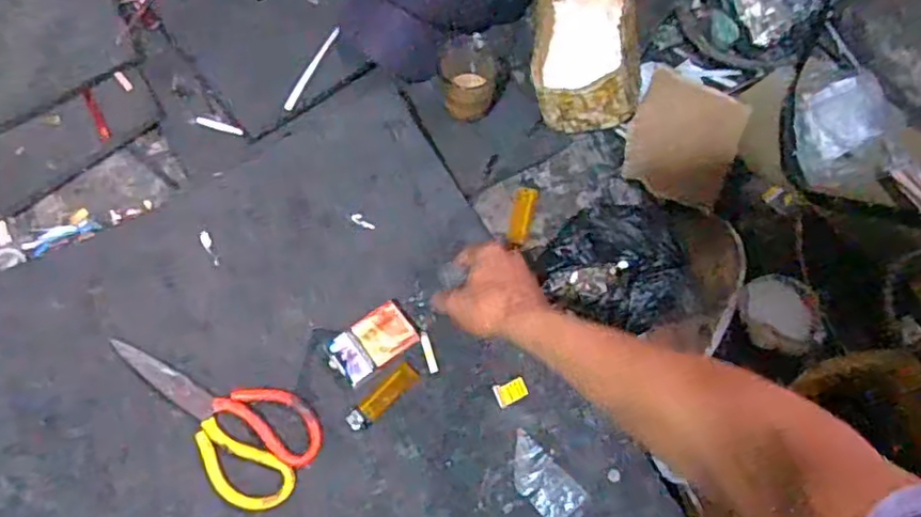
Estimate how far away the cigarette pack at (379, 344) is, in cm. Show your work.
Endpoints: (331, 368), (406, 315)
True size: about 9.7 cm
Apparent size = sqrt((406 - 331)^2 + (368 - 315)^2) = 92 px
Focal length: about 680 px
Depth = focal length * true size / apparent size = 680 * 9.7 / 92 = 71.7 cm
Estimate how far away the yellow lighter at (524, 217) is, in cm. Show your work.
Endpoints: (528, 186), (515, 246)
True size: about 6.9 cm
Apparent size = sqrt((528 - 515)^2 + (246 - 186)^2) = 61 px
Depth = focal length * true size / apparent size = 680 * 6.9 / 61 = 76.9 cm
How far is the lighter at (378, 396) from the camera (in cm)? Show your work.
Endpoints: (350, 426), (414, 368)
True size: about 9.0 cm
Apparent size = sqrt((414 - 350)^2 + (426 - 368)^2) = 86 px
Depth = focal length * true size / apparent size = 680 * 9.0 / 86 = 71.2 cm
